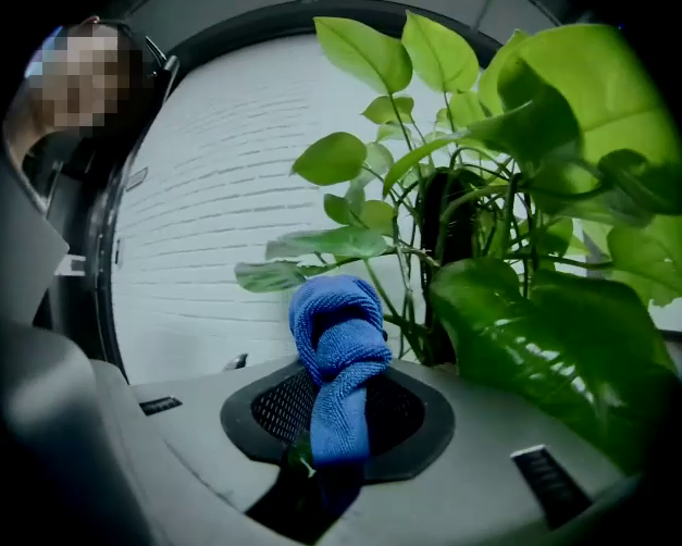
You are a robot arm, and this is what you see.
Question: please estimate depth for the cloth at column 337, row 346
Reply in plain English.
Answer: The cloth at column 337, row 346 sits 7.7 centimetres from the camera.

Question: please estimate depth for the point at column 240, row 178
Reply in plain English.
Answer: The point at column 240, row 178 sits 54.4 centimetres from the camera.

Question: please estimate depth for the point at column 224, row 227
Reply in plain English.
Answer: The point at column 224, row 227 sits 53.6 centimetres from the camera.

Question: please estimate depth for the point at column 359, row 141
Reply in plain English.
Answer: The point at column 359, row 141 sits 22.1 centimetres from the camera.

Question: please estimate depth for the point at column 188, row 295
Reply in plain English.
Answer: The point at column 188, row 295 sits 52.6 centimetres from the camera.

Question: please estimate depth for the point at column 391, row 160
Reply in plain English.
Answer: The point at column 391, row 160 sits 30.3 centimetres from the camera.

